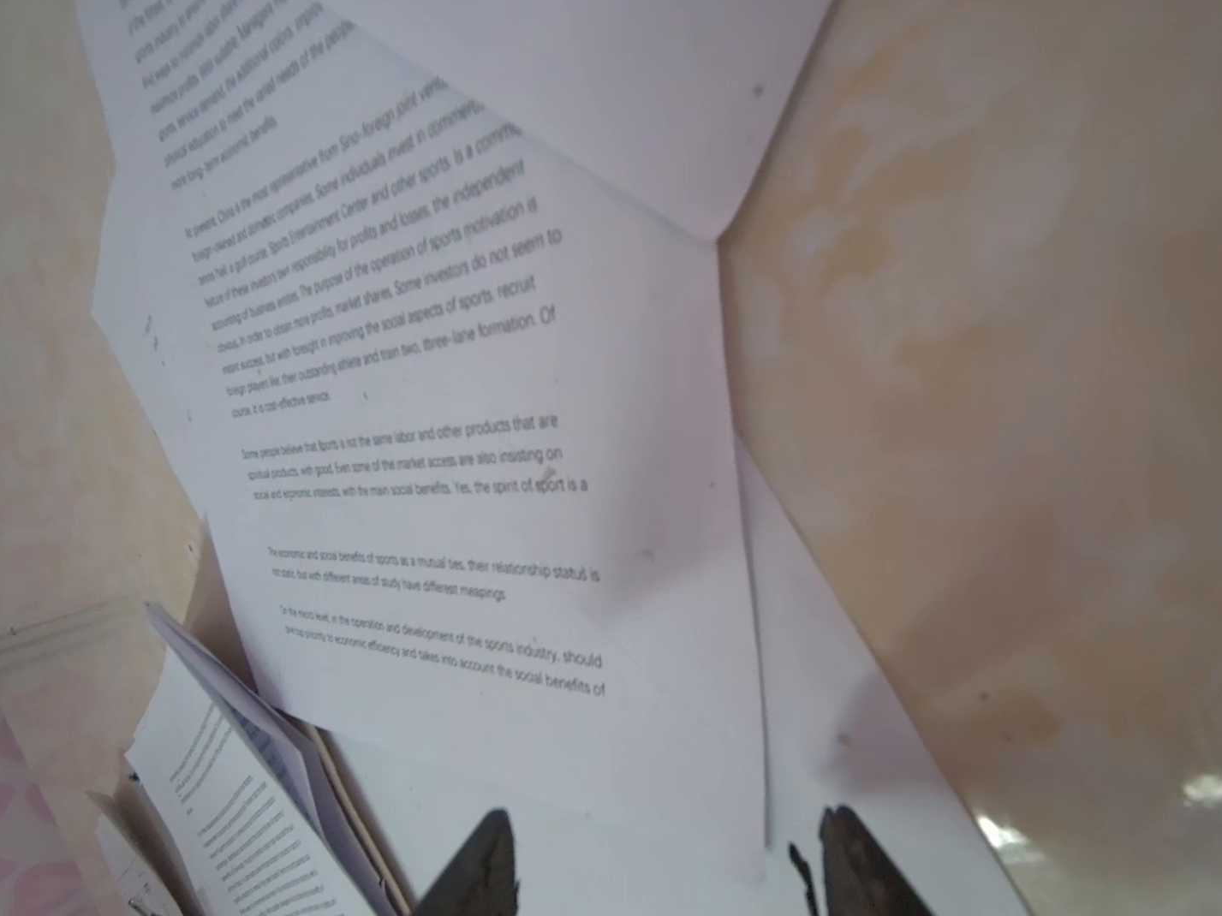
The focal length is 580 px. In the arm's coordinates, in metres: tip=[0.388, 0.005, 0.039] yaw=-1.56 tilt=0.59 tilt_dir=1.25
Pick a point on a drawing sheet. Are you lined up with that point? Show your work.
Drawing sheet: pixel (450, 364)
Spot straight below the gripper: (733, 742)
Error right in the picture ≈ -0.072 m
Error up in the picture ≈ 0.069 m
Picture right, in the arm's axes = (cos(yaw), sin(yaw)) = (cos(-1.56), sin(-1.56)) = (0.011, -1.000)
Picture up, in the arm's axes = (-sin(yaw), cos(yaw)) = (1.000, 0.011)
Move = error right × picture right + error up × picture up = -0.072 × (0.011, -1.000) + 0.069 × (1.000, 0.011) = (0.068, 0.073) m
Target = tip + move = (0.388, 0.005) + (0.068, 0.073) = (0.456, 0.078) m
Distance to move = √(0.068² + 0.073²) = 0.100 m
Lined up (within 0.02 m)? 0.100 ≥ 0.02, so no
